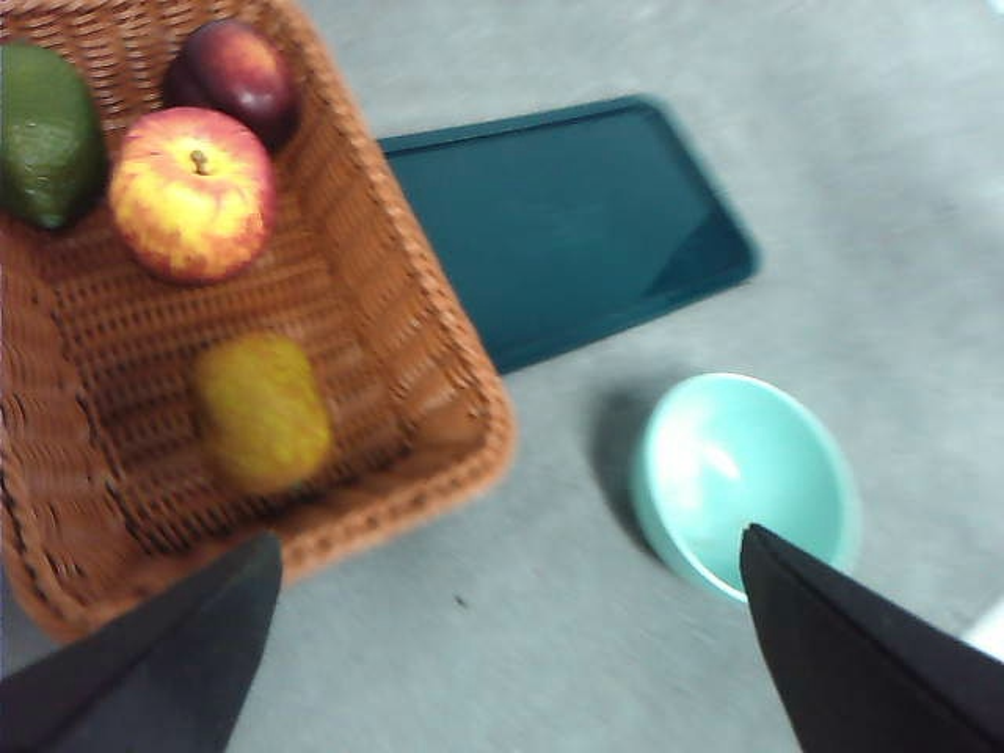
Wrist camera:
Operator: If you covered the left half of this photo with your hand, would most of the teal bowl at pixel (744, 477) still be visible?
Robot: yes
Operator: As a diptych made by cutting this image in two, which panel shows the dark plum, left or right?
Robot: left
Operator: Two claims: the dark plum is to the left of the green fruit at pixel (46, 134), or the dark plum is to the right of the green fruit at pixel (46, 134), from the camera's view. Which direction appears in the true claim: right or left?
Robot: right
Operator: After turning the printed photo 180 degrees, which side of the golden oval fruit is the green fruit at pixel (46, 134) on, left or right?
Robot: right
